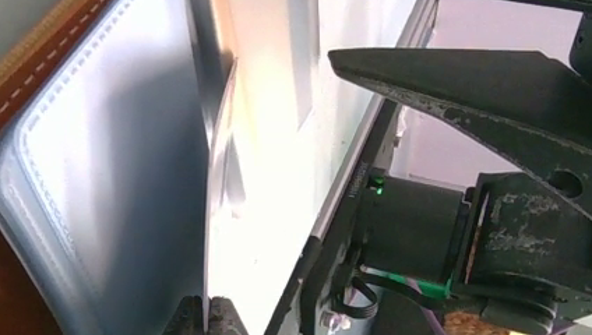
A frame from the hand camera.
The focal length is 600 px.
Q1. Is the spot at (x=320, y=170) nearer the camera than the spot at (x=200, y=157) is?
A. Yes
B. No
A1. B

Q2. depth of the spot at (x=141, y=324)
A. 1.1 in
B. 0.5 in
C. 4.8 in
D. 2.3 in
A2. C

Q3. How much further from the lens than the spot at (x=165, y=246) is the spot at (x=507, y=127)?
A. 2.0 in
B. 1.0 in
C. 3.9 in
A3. A

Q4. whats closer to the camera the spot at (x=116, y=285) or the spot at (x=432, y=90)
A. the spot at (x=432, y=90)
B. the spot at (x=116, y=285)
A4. B

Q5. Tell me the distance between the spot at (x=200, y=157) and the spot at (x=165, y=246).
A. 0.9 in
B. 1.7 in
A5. A

